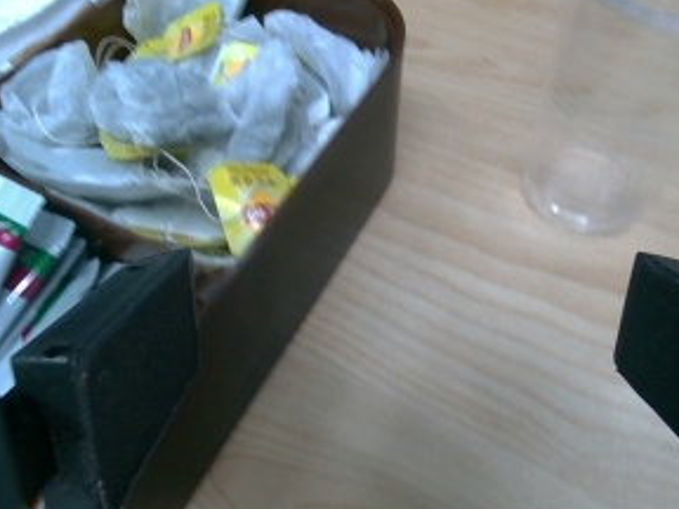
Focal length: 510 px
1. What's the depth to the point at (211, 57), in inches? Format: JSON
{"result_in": 7.9}
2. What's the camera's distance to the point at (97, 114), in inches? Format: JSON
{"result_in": 6.4}
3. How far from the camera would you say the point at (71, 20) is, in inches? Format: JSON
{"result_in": 8.0}
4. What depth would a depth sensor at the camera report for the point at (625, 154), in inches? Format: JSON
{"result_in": 6.4}
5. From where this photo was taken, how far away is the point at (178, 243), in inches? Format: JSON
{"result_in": 6.0}
